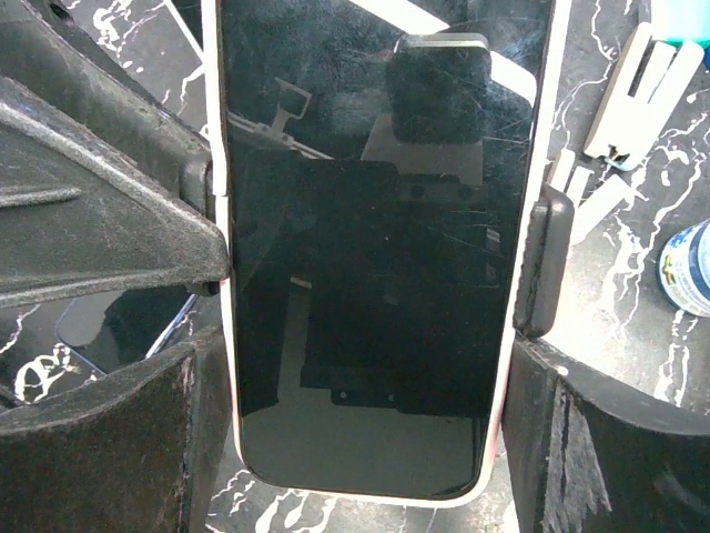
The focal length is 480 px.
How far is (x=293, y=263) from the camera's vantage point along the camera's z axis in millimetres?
115

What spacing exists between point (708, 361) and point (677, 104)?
19.2 centimetres

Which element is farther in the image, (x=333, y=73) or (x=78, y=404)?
(x=333, y=73)

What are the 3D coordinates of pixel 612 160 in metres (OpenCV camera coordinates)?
(0.188, -0.077, 0.335)

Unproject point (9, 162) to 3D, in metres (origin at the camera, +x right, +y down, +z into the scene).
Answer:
(-0.071, -0.021, 0.105)

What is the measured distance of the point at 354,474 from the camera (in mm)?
130

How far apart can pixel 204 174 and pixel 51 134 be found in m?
0.03

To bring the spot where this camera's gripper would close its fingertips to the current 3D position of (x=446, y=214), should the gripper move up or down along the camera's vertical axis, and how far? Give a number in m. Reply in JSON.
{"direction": "up", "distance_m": 0.031}

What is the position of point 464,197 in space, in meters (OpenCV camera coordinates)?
(0.024, -0.015, 0.105)

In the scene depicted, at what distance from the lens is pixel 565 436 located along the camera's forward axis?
0.08 m

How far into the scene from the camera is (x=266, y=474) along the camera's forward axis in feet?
0.44

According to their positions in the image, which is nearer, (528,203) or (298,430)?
(528,203)

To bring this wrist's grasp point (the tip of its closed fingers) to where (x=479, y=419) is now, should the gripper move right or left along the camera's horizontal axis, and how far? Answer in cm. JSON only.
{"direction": "right", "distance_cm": 2.8}

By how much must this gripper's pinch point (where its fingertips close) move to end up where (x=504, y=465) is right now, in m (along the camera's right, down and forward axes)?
(0.098, 0.117, 0.170)

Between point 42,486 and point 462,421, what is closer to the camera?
point 42,486

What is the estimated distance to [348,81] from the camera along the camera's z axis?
0.334 ft

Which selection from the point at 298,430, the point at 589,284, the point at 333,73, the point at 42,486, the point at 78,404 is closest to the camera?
the point at 42,486

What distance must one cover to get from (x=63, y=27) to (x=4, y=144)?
0.05 metres

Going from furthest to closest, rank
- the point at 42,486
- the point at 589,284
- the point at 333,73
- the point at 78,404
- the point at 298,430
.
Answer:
the point at 589,284 > the point at 298,430 > the point at 333,73 > the point at 78,404 > the point at 42,486

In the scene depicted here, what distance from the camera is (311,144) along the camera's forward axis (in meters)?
0.11

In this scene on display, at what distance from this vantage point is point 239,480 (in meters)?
0.34

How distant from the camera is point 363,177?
0.351ft

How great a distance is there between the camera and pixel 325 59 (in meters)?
0.10

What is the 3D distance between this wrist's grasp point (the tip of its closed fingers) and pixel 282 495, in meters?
0.24

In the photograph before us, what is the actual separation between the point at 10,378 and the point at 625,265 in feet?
1.49

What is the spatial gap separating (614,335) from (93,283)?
32.3 centimetres

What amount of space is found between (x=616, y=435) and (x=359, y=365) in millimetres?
68
